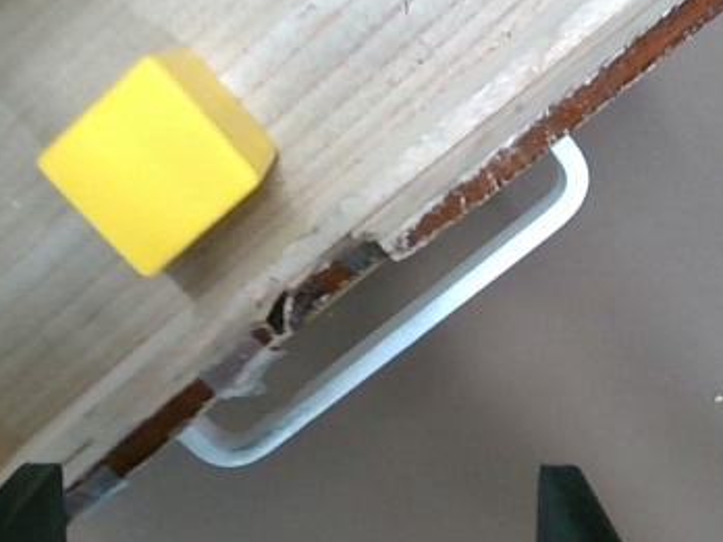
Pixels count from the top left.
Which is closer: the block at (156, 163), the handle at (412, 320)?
the block
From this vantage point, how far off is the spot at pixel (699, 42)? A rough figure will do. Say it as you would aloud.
thirty-eight centimetres
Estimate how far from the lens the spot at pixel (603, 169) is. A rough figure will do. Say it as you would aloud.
forty centimetres
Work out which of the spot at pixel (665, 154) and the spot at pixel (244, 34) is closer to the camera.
the spot at pixel (244, 34)
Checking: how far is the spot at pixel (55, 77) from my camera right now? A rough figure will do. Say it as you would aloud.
twenty-eight centimetres
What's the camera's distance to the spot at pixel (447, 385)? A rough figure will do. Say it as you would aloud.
forty-three centimetres
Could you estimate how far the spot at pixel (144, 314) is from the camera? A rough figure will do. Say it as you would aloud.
thirty centimetres
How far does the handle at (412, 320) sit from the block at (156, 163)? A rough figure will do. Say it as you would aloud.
ten centimetres
